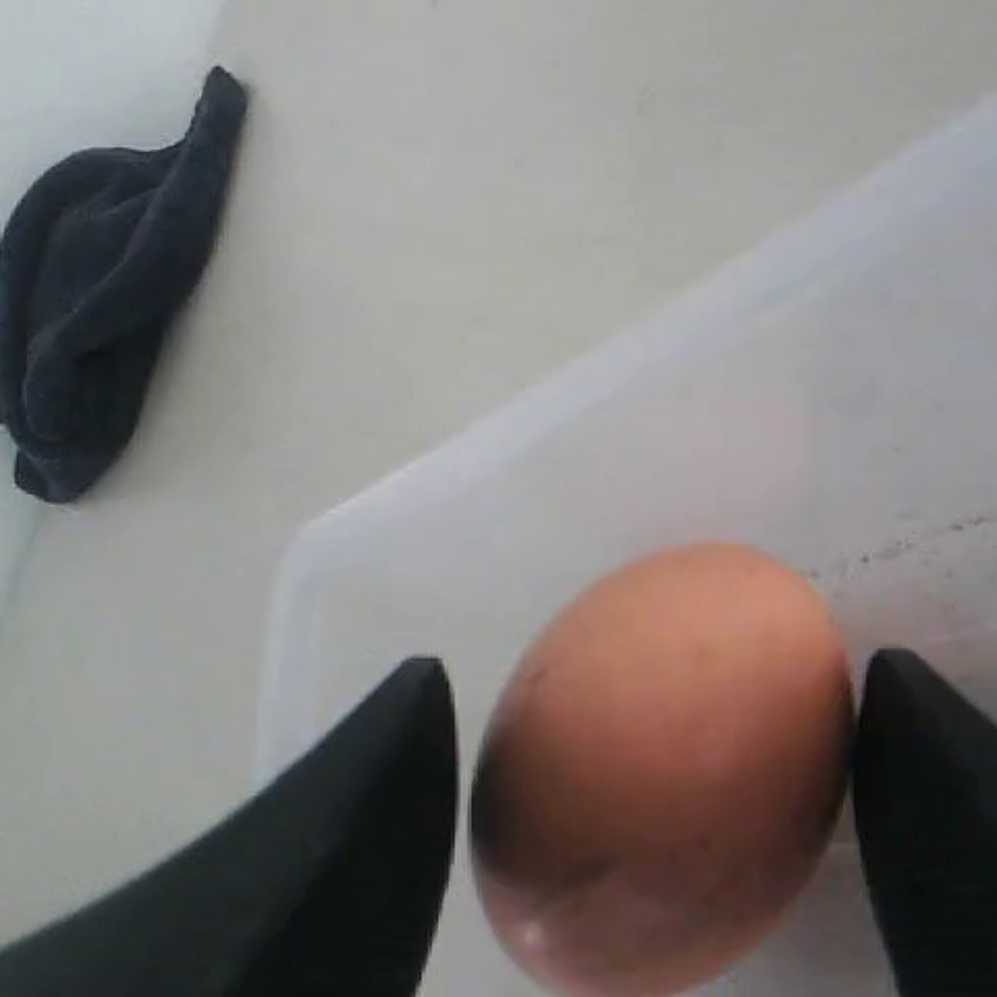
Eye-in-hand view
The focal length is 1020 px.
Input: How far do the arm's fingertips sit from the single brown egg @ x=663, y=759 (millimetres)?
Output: 21 millimeters.
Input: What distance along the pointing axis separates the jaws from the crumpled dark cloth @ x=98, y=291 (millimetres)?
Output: 306 millimeters.
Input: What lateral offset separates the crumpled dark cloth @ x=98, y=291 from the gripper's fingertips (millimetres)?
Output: Left: 216 millimeters.
